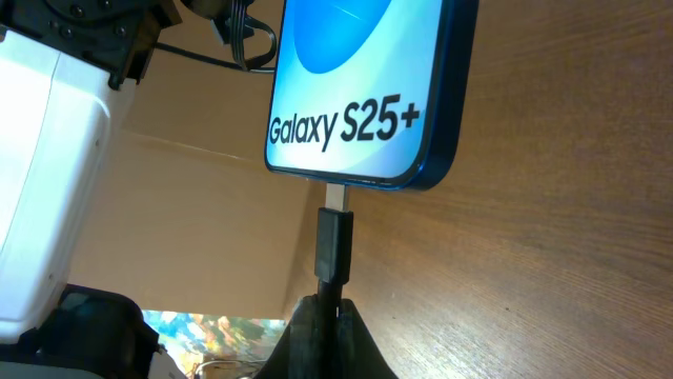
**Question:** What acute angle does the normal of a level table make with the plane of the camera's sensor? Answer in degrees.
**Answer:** 23

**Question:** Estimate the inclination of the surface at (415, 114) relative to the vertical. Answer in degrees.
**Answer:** 72

